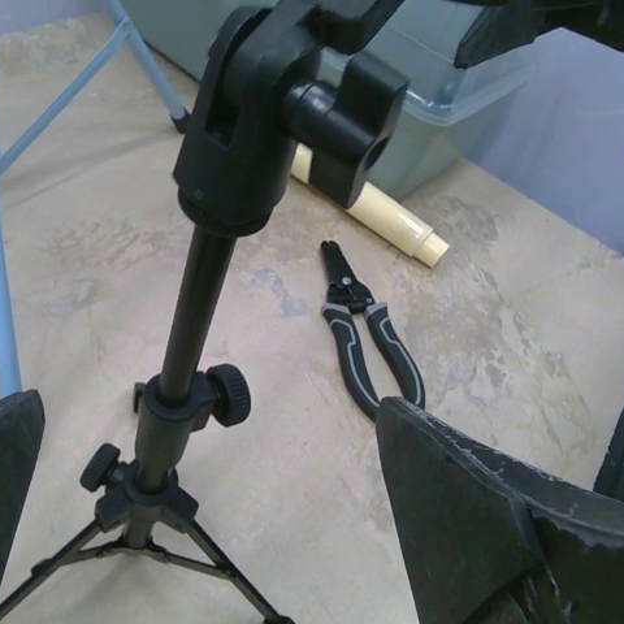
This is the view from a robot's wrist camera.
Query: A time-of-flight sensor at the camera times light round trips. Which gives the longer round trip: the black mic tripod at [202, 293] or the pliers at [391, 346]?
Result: the pliers
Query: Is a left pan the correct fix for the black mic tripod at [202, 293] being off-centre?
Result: yes
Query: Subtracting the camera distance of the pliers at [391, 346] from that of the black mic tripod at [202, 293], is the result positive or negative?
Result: negative
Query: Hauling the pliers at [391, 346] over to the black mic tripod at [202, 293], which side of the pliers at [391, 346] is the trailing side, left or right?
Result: right
